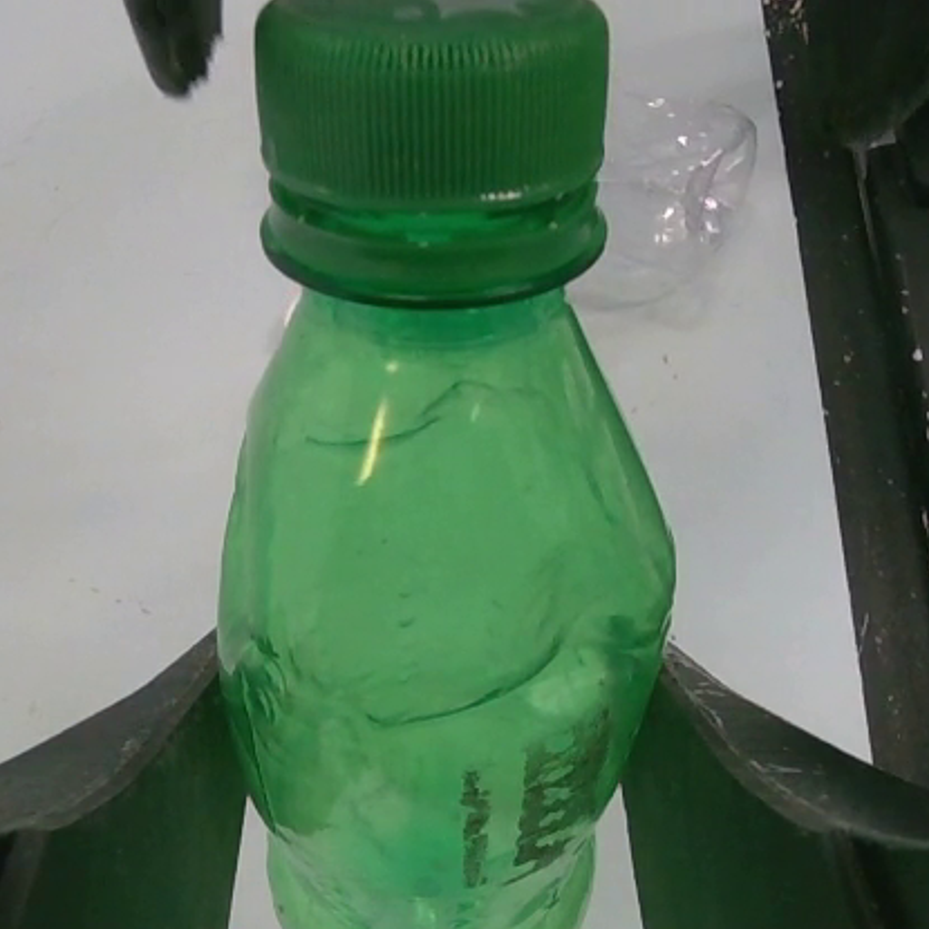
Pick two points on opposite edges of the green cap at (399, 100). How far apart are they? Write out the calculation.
Actual size ≈ 3.0 cm
Opposite edges: (258, 100), (605, 100)
Size in pixels = 605 - 258 = 347 px
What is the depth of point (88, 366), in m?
0.448
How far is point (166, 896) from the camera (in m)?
0.096
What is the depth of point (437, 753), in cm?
9.9
